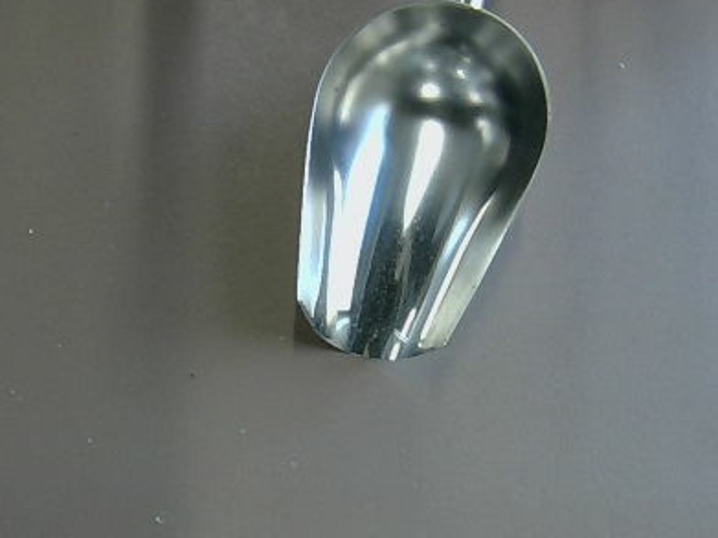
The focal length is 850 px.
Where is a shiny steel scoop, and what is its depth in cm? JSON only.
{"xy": [432, 100], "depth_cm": 36.1}
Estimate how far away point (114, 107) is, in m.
0.385
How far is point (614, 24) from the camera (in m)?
0.392
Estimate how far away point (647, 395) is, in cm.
37.7
